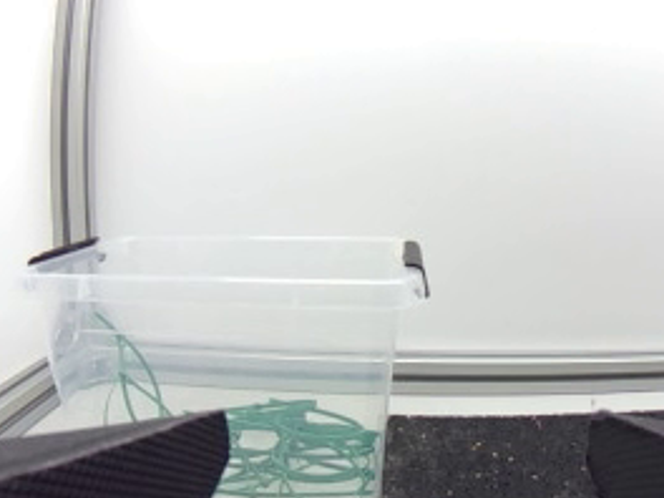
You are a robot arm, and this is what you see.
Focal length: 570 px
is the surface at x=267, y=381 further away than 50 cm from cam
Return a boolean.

False

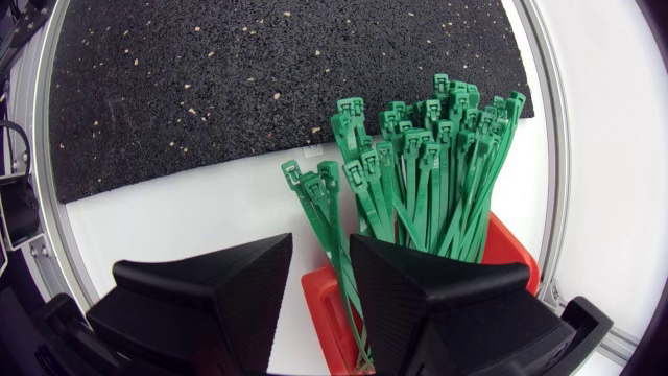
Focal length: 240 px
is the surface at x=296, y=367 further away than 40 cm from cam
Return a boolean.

False

